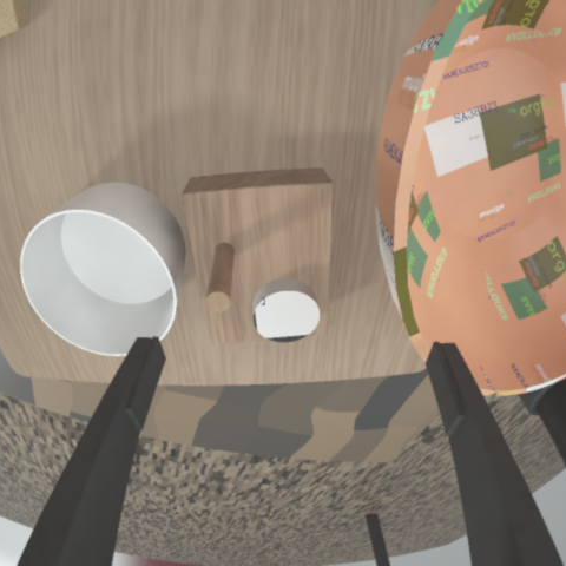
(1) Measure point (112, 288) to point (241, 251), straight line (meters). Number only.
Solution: 0.097
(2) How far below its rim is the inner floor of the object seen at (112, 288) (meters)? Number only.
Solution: 0.044
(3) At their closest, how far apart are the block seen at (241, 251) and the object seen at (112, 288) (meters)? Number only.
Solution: 0.008
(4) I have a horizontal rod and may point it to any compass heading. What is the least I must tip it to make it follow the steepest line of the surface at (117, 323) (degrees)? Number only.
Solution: 87
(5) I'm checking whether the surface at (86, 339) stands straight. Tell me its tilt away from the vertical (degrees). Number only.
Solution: 2
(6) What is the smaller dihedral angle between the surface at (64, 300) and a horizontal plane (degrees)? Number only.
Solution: 87
